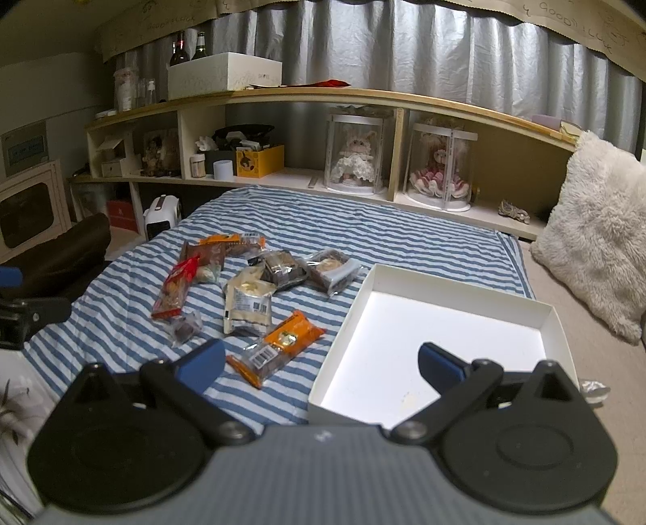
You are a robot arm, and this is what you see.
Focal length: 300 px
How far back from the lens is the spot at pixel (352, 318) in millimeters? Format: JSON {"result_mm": 386}
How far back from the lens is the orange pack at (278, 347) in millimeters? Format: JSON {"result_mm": 344}
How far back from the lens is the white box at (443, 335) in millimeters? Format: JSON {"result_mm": 399}
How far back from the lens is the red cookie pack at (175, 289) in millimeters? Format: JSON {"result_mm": 410}
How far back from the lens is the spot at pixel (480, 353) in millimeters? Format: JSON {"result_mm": 368}
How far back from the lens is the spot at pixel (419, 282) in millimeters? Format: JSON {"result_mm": 453}
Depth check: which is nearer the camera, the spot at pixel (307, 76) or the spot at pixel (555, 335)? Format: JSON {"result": "spot at pixel (555, 335)"}
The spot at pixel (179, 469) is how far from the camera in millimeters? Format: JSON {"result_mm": 41}
